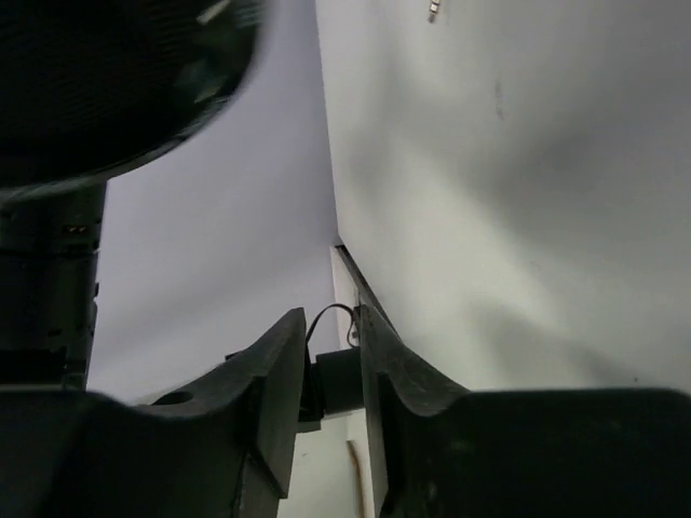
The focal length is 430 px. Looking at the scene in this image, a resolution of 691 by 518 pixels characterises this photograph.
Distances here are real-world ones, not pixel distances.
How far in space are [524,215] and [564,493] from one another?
0.126m

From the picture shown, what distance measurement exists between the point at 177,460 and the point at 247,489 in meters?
0.024

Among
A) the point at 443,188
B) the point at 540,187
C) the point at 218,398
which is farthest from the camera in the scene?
the point at 443,188

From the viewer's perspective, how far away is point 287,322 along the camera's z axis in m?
0.128

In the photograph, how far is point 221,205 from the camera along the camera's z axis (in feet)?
2.124

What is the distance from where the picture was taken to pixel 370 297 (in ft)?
1.418

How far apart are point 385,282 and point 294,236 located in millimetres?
343

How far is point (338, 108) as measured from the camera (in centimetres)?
46.5

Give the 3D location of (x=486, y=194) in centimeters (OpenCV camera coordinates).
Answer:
(5.5, -2.7, 16.8)

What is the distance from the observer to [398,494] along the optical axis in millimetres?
64

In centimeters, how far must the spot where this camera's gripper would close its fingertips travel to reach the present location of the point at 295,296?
57.8

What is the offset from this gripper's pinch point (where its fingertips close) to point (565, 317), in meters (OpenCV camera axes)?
(0.072, -0.002, -0.019)

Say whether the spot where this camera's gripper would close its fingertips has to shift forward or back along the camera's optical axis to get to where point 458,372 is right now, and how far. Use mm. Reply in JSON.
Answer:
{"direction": "forward", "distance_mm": 79}

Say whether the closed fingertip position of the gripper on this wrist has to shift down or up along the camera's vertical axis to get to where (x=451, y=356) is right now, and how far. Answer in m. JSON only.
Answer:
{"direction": "down", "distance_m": 0.033}

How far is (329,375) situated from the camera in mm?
416

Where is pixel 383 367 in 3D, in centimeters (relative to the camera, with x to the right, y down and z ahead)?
(0.8, 2.3, 9.2)

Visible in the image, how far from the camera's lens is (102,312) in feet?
2.206

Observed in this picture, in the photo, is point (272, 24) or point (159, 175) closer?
point (272, 24)

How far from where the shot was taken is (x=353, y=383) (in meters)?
0.417

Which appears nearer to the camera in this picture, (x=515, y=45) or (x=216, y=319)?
(x=515, y=45)

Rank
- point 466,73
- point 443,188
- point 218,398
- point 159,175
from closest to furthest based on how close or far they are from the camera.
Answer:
point 218,398, point 466,73, point 443,188, point 159,175

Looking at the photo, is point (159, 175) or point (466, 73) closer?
point (466, 73)

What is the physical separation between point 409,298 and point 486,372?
111mm

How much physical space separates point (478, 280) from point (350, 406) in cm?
27.3

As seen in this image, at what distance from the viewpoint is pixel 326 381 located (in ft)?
1.355

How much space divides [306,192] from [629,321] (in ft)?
1.919

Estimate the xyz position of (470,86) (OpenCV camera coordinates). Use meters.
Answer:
(0.048, -0.069, 0.166)
